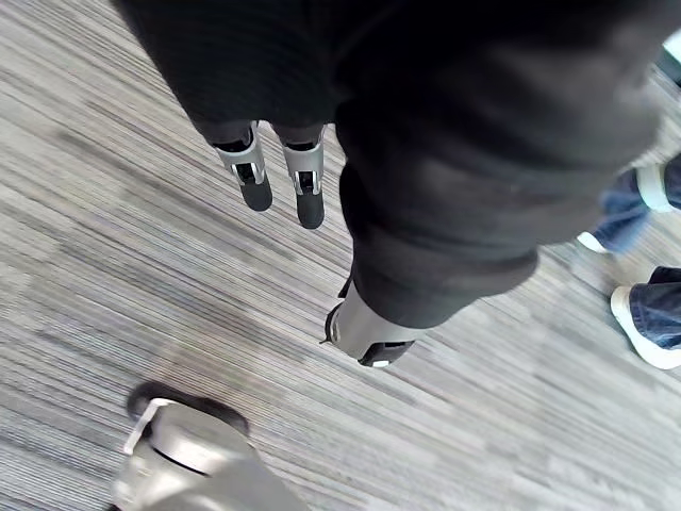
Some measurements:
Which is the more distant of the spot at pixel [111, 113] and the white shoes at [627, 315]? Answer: The white shoes at [627, 315].
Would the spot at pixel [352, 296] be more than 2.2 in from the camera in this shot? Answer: Yes.
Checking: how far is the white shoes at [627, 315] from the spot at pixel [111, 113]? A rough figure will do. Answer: 44 in.
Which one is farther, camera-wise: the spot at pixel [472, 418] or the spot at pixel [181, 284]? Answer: The spot at pixel [472, 418].
